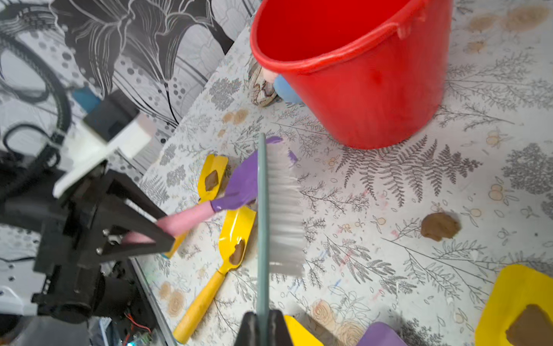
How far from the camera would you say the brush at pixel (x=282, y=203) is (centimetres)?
12.1 centimetres

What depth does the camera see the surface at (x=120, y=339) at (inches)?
17.4 inches

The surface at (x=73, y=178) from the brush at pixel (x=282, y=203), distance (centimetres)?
19.3 centimetres

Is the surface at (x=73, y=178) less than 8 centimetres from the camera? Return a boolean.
false

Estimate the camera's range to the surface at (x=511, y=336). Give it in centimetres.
21.3 centimetres

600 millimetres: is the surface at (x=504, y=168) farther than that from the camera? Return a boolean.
false

